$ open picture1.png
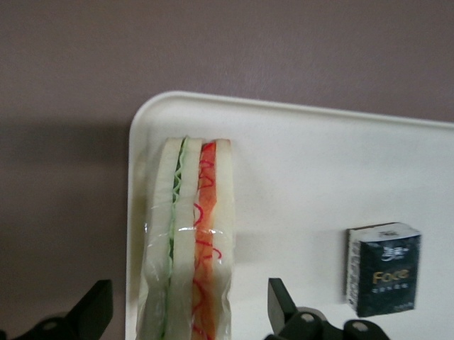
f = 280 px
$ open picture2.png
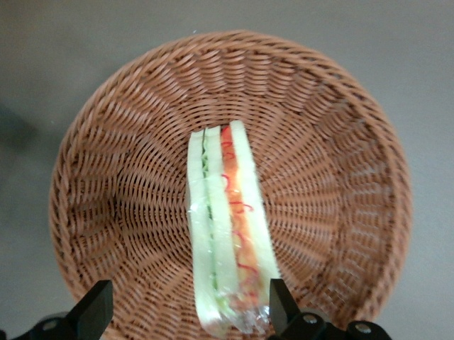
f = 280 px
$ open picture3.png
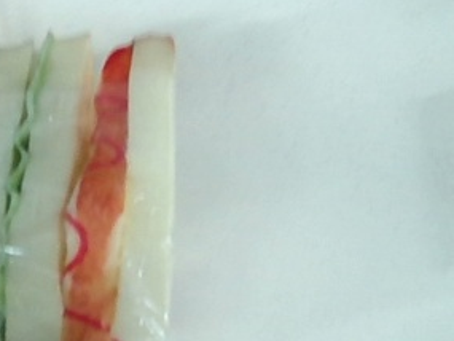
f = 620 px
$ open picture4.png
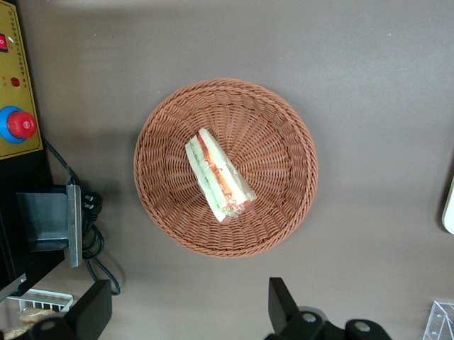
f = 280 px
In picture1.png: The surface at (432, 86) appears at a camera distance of 23cm.
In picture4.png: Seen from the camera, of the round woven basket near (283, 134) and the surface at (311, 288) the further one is the surface at (311, 288).
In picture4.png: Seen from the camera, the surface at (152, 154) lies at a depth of 46cm.
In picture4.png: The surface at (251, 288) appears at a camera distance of 55cm.
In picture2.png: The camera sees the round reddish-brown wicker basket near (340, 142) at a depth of 25cm.
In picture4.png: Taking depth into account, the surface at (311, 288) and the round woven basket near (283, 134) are 31cm apart.
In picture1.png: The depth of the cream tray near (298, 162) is 22cm.
